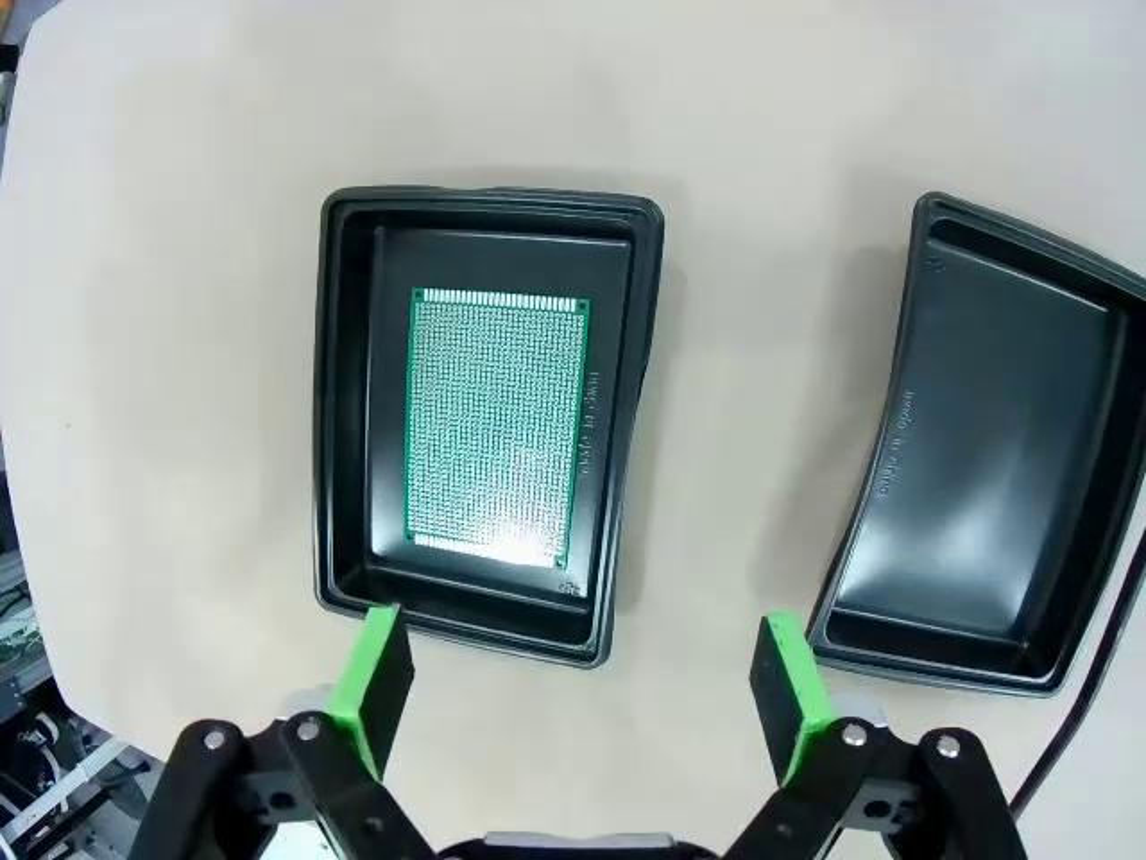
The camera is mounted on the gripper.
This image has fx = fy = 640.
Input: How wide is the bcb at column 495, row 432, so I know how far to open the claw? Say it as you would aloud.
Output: Three inches
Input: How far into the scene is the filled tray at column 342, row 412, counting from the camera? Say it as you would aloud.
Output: Eleven inches
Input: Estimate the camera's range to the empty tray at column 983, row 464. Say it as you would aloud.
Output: Nine inches
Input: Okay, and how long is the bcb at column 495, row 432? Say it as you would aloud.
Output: Five inches
